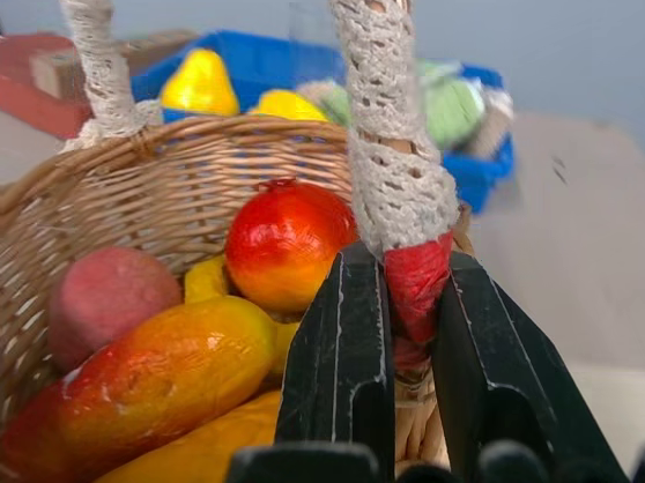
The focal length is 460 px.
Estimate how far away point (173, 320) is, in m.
0.181
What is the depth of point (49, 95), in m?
0.447
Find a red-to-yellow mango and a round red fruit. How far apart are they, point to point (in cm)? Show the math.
Red-to-yellow mango: pixel (142, 372), depth ~ 16.3 cm
Round red fruit: pixel (288, 243), depth ~ 21.3 cm
Gap across the image ~ 6.2 cm
Depth gap = 21.3 - 16.3 = 5.0 cm
Distance = sqrt(gap across the image**2 + depth gap**2) = sqrt(6.2**2 + 5.0**2) = 8.0 cm
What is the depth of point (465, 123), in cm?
39.8
